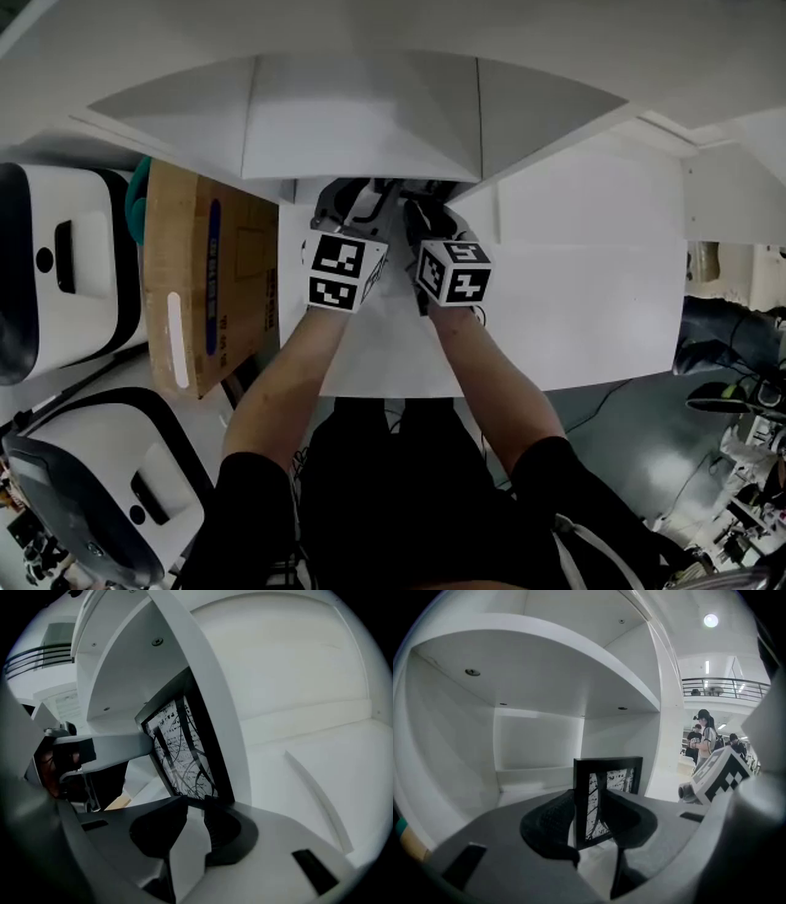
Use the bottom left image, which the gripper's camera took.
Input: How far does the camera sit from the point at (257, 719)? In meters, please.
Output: 0.226 m.
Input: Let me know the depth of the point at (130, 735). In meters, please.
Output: 0.100 m.
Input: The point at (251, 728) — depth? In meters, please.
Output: 0.240 m.
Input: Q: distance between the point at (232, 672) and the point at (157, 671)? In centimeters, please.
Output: 26.2 cm.
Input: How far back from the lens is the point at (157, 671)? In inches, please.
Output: 10.6 in.
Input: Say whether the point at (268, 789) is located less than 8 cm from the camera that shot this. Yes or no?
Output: No.
